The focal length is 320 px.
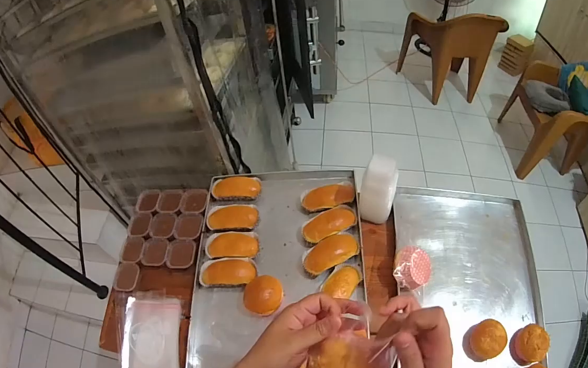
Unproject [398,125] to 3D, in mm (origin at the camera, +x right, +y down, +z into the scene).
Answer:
(660, -397, 1996)

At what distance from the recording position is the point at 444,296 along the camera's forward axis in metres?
0.67

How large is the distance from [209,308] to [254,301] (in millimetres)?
124

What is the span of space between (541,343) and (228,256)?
791 millimetres

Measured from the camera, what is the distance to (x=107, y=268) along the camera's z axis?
1273mm

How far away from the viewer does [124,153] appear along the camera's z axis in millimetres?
962

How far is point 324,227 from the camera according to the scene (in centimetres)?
76.9

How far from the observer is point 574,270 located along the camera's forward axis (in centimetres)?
128.6

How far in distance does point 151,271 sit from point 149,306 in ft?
0.30

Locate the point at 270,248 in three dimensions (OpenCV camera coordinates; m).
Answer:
(-0.059, 0.158, 0.783)

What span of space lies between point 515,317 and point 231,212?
2.554 feet

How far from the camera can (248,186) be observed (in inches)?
35.12

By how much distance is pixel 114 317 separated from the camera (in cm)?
68.8

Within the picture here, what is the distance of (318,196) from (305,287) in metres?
0.24

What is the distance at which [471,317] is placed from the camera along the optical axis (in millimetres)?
633

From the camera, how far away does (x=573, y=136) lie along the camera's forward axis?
1.57m

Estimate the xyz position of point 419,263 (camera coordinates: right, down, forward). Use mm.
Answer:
(277, 169, 660)

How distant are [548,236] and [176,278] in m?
1.93
